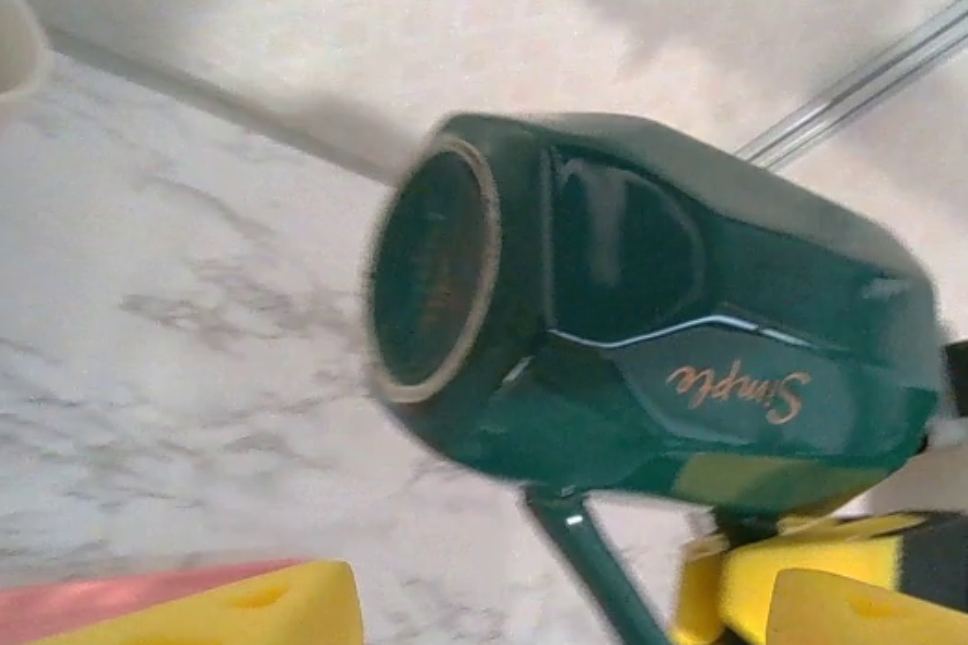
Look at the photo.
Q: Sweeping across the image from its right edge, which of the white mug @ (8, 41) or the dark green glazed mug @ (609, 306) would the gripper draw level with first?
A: the dark green glazed mug
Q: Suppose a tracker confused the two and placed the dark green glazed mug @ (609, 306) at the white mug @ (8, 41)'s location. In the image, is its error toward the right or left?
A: left
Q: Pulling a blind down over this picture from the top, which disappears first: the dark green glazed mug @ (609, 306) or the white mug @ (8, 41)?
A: the white mug
